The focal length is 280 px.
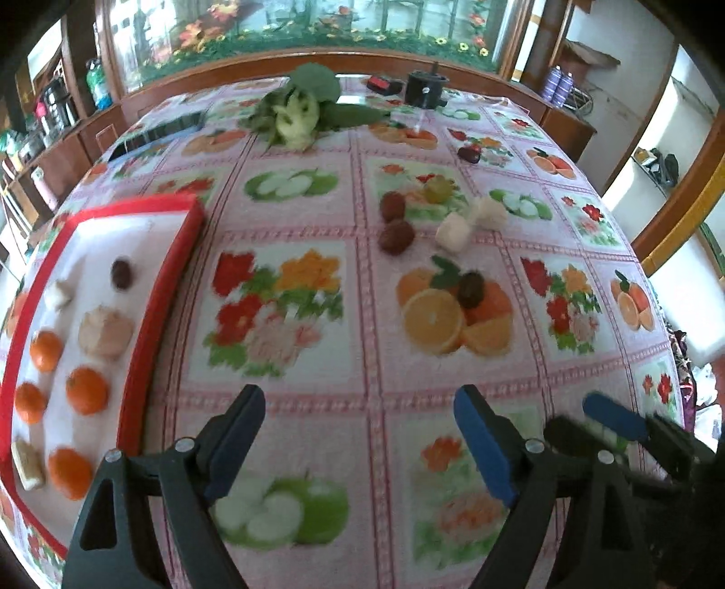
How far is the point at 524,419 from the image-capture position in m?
0.145

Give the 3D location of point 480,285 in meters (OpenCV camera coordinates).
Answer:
(0.083, -0.018, 0.176)

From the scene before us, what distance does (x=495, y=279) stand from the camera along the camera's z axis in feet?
0.638

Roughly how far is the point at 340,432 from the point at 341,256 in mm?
115

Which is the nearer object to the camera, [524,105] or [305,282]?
[305,282]

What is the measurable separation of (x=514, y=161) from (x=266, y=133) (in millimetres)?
325

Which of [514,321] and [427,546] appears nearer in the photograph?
[427,546]

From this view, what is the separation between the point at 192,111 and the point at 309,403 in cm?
50.3

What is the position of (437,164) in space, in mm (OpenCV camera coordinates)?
(85, -159, 262)

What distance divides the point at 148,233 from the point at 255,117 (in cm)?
19.8

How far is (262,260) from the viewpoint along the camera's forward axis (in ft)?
0.603

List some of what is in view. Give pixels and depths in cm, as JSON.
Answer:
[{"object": "red tray", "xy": [154, 290], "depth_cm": 13.1}, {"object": "phone", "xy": [157, 132], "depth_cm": 27.7}, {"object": "leafy green vegetable", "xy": [299, 111], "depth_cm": 24.0}, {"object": "dark date", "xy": [121, 273], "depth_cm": 15.2}, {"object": "green grape", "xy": [437, 189], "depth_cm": 21.5}]

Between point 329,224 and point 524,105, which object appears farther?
point 524,105

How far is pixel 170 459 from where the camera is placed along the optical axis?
0.060m

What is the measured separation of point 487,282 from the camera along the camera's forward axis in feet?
0.631

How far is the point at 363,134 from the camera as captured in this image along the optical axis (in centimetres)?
28.0

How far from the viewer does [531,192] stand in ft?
0.860

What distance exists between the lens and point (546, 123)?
86.5 centimetres
